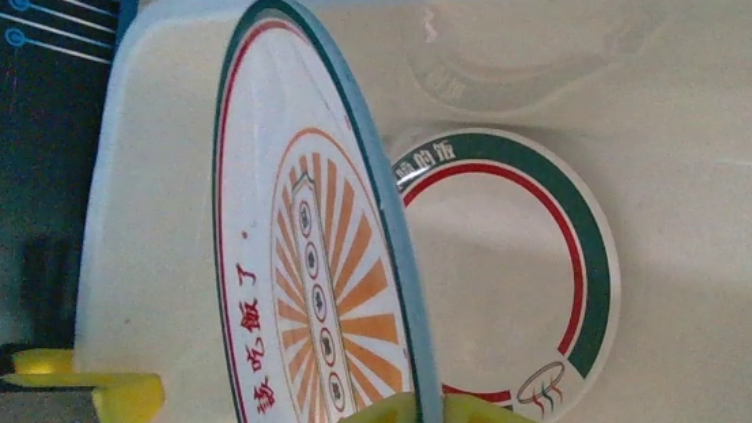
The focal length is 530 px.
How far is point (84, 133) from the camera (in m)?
0.614
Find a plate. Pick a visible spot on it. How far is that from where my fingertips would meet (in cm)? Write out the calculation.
Where the fingertips would meet: pixel (438, 422), depth ~ 9.3 cm
Plate: pixel (517, 259), depth ~ 30.7 cm
Ahead = object depth - fingertip depth = 30.7 - 9.3 = 21.4 cm
Right of the fingertips ~ 4.9 cm
Down from the fingertips ~ -1.5 cm
Distance = sqrt(ahead**2 + right**2 + down**2) = sqrt(21.4**2 + 4.9**2 + (-1.5)**2) = 22.0 cm
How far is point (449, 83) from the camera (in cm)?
34.8
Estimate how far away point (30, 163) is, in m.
0.577
